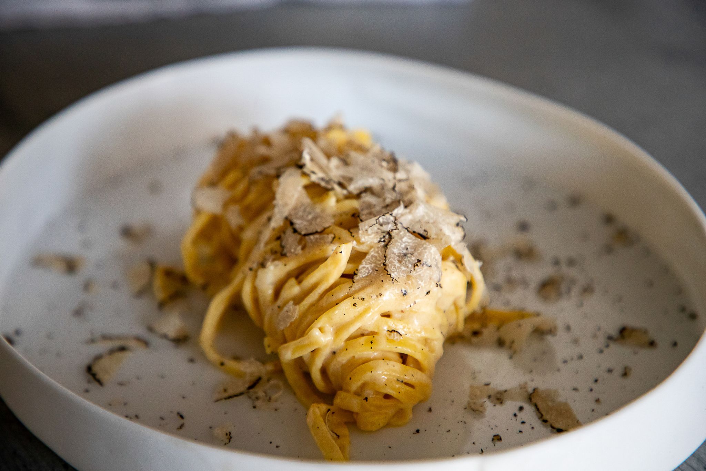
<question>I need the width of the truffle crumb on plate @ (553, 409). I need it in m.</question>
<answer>0.008 meters</answer>
